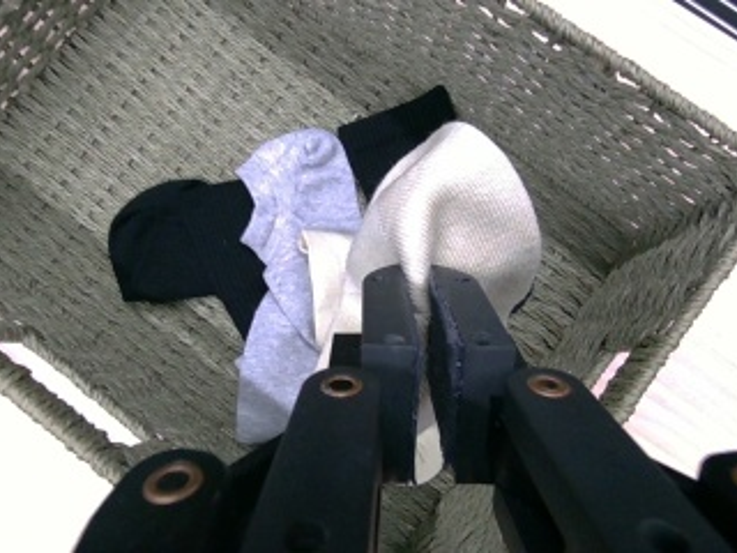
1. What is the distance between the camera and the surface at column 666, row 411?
Approximately 30.4 centimetres.
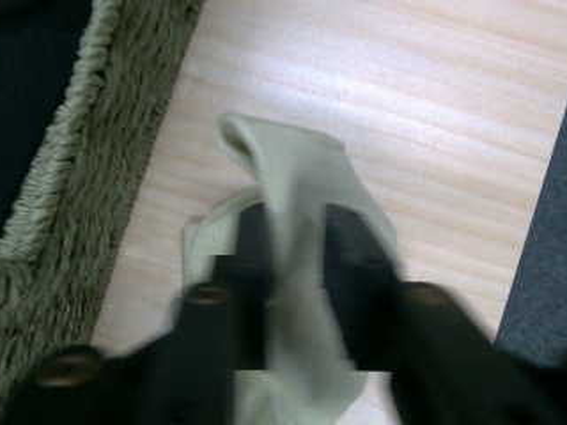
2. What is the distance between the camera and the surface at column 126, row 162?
Approximately 14.2 centimetres.
